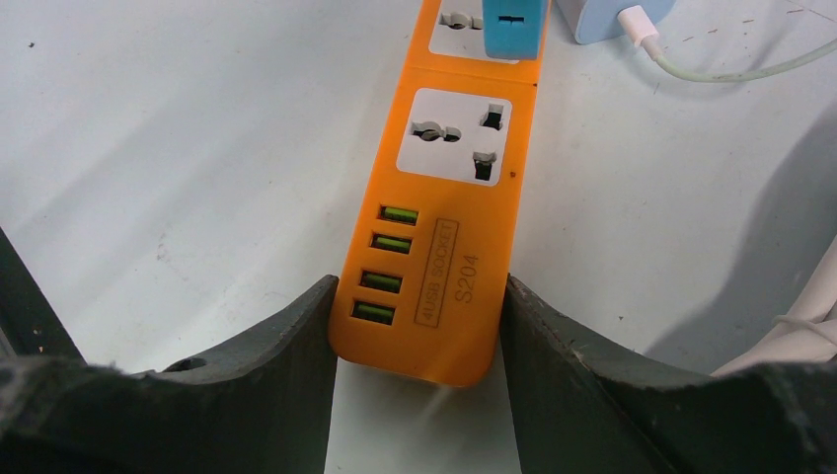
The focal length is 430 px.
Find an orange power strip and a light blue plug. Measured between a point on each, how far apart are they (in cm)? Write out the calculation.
Orange power strip: pixel (414, 323), depth ~ 12.3 cm
Light blue plug: pixel (524, 29), depth ~ 13.7 cm
Gap in the image plane ~ 9.9 cm
Depth gap = 13.7 - 12.3 = 1.4 cm
Straight-line distance = sqrt(gap in the image plane**2 + depth gap**2) = sqrt(9.9**2 + 1.4**2) = 10.0 cm
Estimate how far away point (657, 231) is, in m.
0.15
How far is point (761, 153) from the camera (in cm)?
16.1
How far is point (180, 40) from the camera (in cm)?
22.0
